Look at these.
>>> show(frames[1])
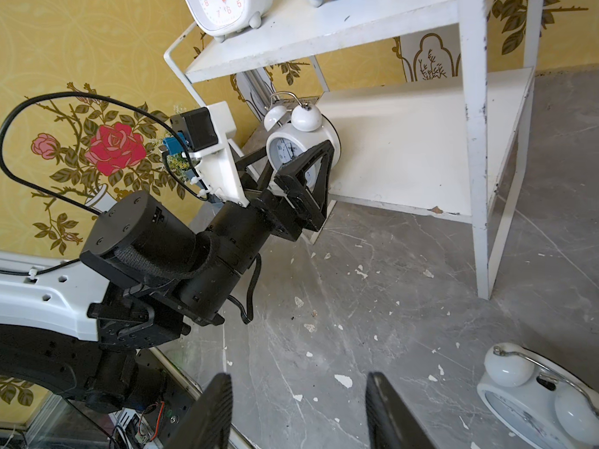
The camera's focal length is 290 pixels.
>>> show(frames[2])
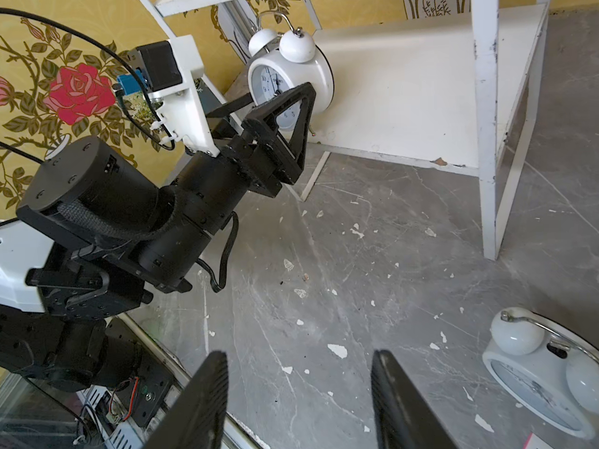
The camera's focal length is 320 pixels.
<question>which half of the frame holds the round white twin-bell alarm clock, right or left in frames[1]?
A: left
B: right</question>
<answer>B</answer>
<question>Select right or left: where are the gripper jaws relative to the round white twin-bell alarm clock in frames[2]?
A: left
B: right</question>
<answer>A</answer>
